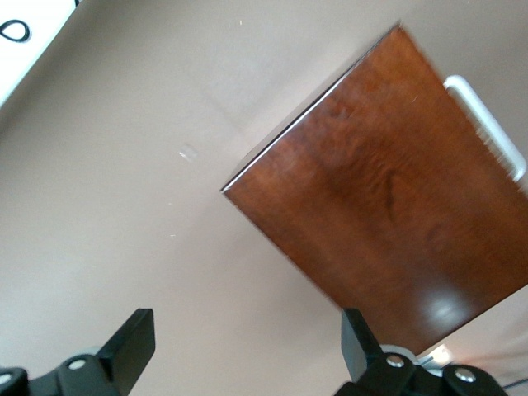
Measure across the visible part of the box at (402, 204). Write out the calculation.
True size ≈ 24.8 cm
Opposite edges: (312, 282), (480, 138)
Size in pixels = √((480 - 312)² + (282 - 138)²) = 221 px
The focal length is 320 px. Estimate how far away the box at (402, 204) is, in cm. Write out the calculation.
Depth = focal length × true size / size in pixels = 320 × 24.8 / 221 = 35.9 cm
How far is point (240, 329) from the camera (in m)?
0.674
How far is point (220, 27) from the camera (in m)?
0.512
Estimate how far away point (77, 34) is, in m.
0.523
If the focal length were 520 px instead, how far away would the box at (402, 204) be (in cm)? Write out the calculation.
Depth = focal length × true size / size in pixels = 520 × 24.8 / 221 = 58.4 cm
